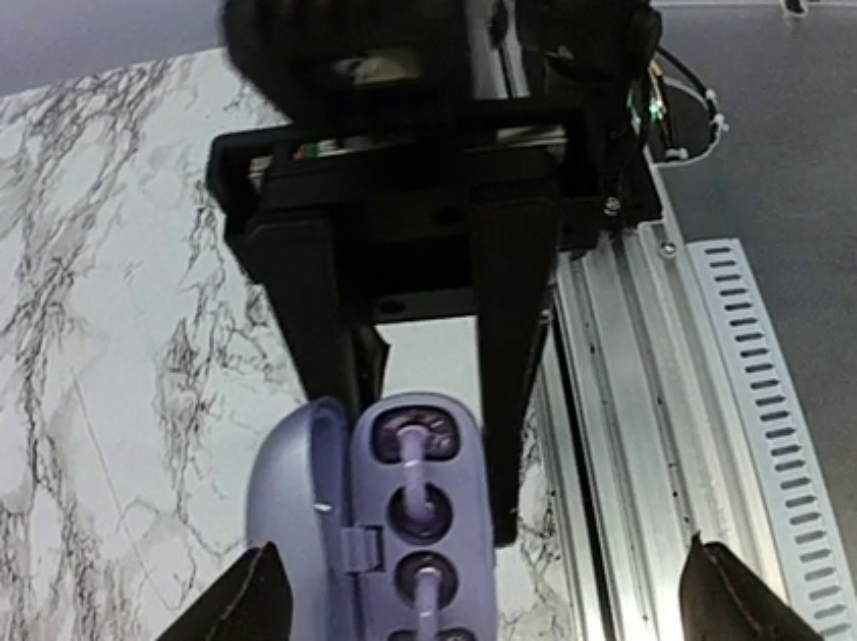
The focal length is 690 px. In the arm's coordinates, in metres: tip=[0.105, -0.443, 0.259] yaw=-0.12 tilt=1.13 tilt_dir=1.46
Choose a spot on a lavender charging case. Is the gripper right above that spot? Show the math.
Lavender charging case: pixel (373, 568)
Spot straight below the gripper: (491, 615)
Error right in the picture ≈ -0.023 m
Error up in the picture ≈ 0.008 m
Picture right, in the arm's axes = (cos(yaw), sin(yaw)) = (cos(-0.12), sin(-0.12)) = (0.993, -0.120)
Picture up, in the arm's axes = (-sin(yaw), cos(yaw)) = (0.120, 0.993)
Move = error right × picture right + error up × picture up = -0.023 × (0.993, -0.120) + 0.008 × (0.120, 0.993) = (-0.022, 0.011) m
Goal = tip + move = (0.105, -0.443) + (-0.022, 0.011) = (0.083, -0.432) m
Length of the move = √((-0.022)² + 0.011²) = 0.025 m
Lined up (within 0.02 m)? 0.025 ≥ 0.02, so no
